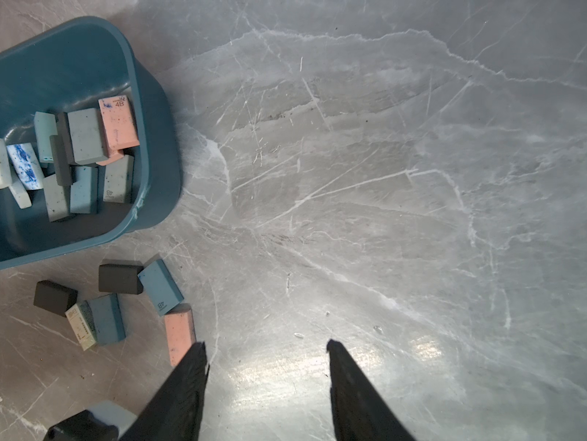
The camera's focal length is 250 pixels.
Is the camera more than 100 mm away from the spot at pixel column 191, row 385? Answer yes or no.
No
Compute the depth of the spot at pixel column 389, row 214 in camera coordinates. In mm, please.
211 mm
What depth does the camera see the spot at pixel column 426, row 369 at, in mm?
208 mm
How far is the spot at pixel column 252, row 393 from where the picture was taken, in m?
0.223 m
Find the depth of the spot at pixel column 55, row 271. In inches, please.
9.7 in
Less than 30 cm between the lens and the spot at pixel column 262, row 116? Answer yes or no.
Yes
